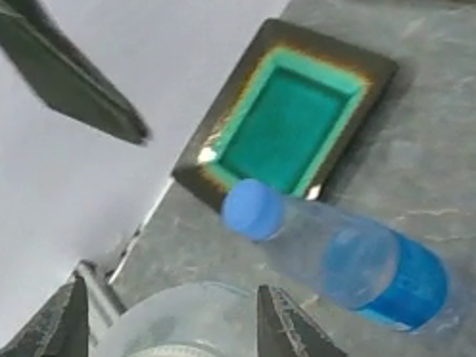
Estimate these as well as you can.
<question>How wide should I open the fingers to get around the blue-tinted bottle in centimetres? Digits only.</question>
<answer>5.5</answer>
